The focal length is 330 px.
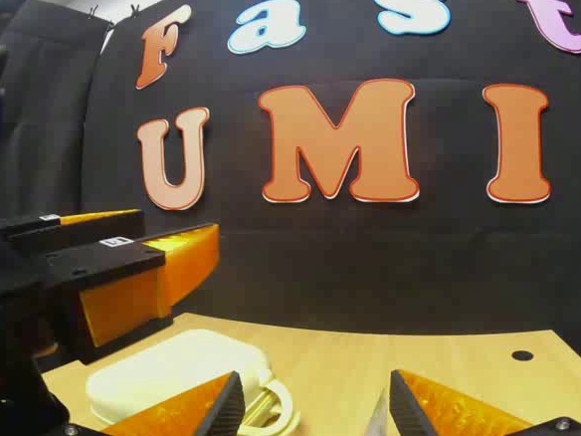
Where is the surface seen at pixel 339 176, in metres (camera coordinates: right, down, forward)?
(0.108, -0.104, 0.695)

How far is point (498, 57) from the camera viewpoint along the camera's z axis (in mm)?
527

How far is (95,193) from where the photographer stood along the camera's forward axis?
1.022 metres

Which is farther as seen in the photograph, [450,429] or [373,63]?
[373,63]

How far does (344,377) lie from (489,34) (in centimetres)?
93.6

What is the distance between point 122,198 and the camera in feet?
3.161

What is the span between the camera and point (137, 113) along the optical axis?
908 mm

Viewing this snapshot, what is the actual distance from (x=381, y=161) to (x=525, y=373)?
1.997 ft

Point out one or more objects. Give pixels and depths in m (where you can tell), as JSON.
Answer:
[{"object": "wooden table", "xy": [468, 365], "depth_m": 0.527}, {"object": "small cream suitcase", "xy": [169, 380]}, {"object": "slim pale tube", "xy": [375, 435], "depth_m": 0.359}]

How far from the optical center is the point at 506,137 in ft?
1.825

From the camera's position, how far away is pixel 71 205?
99.2 centimetres

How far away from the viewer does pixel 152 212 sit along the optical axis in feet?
3.002

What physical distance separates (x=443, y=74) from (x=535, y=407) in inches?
30.97

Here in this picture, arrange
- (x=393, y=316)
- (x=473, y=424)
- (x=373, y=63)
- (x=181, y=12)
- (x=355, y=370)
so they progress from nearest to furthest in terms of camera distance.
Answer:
(x=473, y=424) < (x=355, y=370) < (x=373, y=63) < (x=393, y=316) < (x=181, y=12)

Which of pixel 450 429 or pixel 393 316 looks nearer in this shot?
pixel 450 429

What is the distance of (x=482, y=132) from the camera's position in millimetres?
575

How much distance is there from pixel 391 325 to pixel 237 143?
2.120 ft

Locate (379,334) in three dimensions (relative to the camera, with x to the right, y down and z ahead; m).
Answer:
(0.227, 0.340, 0.746)
